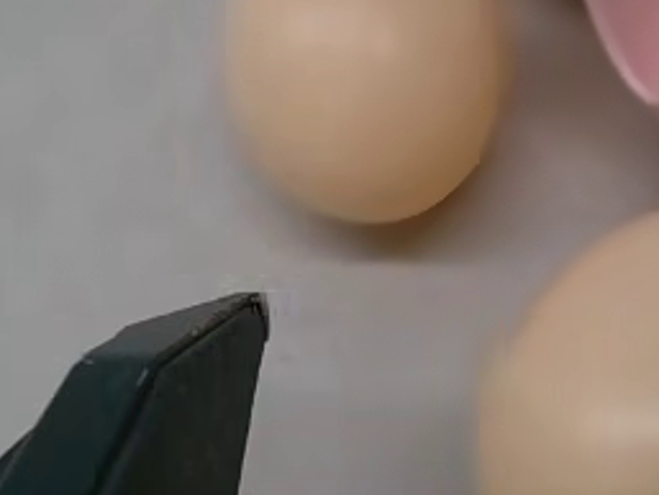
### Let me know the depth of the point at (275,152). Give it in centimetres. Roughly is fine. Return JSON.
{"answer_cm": 14}

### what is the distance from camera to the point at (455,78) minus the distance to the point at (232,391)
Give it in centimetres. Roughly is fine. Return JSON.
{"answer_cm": 4}

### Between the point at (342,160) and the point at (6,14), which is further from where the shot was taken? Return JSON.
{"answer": "point at (6,14)"}

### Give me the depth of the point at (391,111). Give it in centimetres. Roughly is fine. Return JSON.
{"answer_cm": 13}

